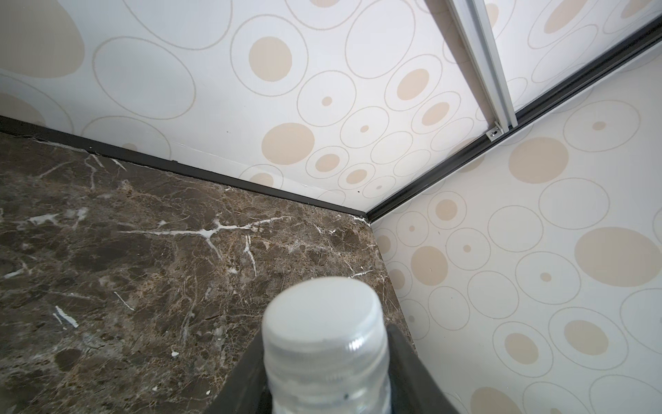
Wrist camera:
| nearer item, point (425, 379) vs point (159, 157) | Point (425, 379). |
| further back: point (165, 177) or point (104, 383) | Point (165, 177). |
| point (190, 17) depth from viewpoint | 0.26 m. |
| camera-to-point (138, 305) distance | 0.26 m. |
